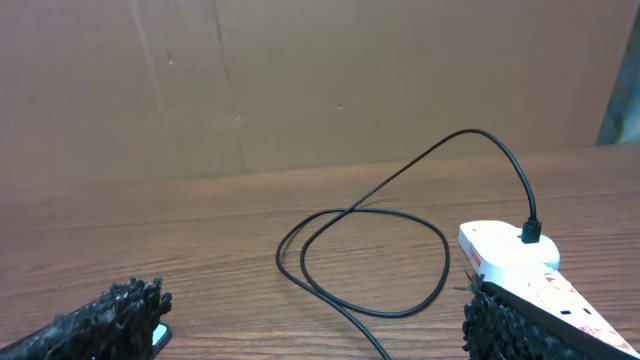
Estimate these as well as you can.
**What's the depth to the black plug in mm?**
281 millimeters.

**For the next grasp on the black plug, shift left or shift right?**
Right.

